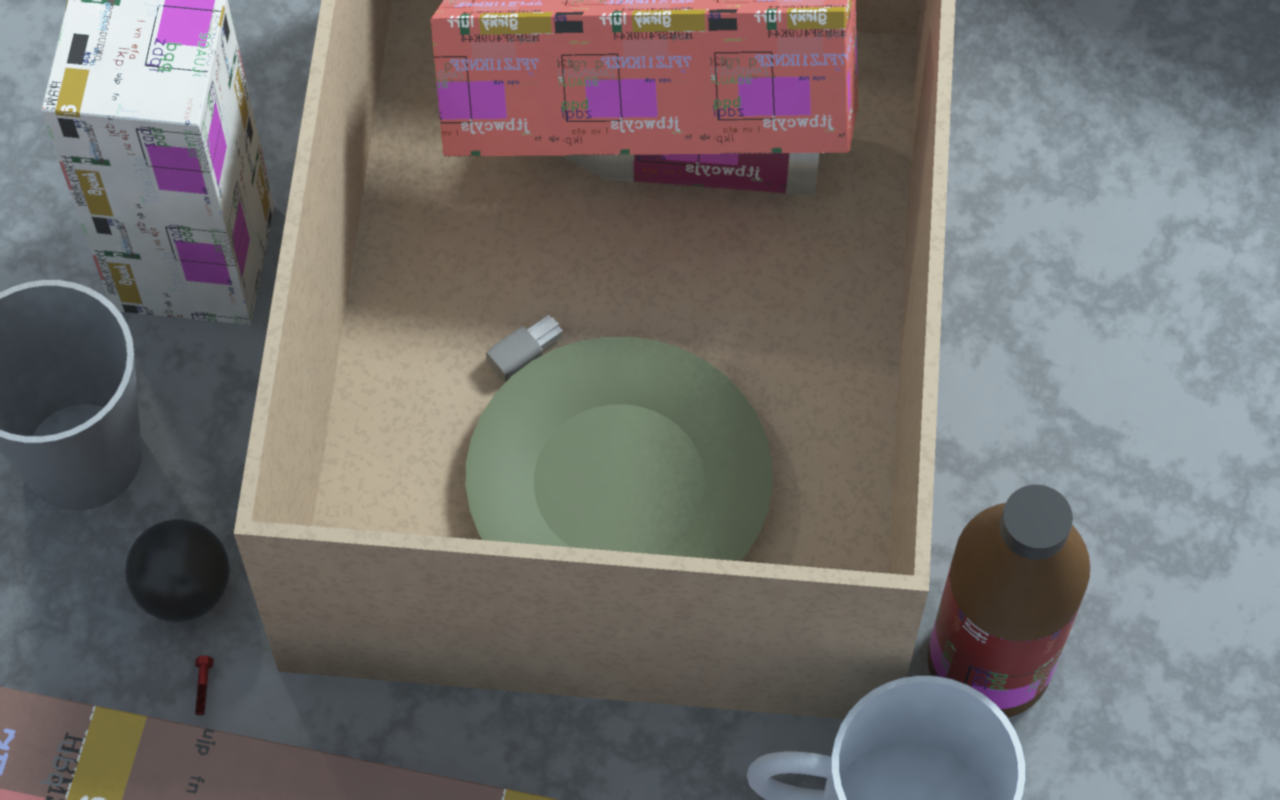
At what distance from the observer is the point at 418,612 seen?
49.71 inches

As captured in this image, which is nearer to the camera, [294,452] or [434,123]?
[294,452]

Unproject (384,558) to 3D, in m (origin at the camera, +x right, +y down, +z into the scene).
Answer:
(-0.111, 0.069, 1.208)

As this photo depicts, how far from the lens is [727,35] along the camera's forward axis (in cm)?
132.9

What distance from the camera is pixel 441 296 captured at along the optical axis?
1438 millimetres

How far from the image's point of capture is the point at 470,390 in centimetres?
141.4

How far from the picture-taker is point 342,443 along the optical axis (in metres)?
1.40

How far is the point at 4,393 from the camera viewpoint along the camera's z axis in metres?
1.36

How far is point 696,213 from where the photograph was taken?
4.791ft

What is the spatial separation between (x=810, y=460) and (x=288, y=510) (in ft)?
0.89

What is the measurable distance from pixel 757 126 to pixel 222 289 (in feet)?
0.93

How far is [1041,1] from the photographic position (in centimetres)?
152.3

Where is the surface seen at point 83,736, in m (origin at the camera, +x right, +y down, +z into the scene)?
(-0.257, 0.155, 1.279)

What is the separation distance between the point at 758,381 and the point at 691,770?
0.21 m

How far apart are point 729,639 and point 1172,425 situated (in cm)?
29.2

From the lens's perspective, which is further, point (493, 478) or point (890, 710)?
point (493, 478)

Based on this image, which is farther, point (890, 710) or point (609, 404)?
point (609, 404)
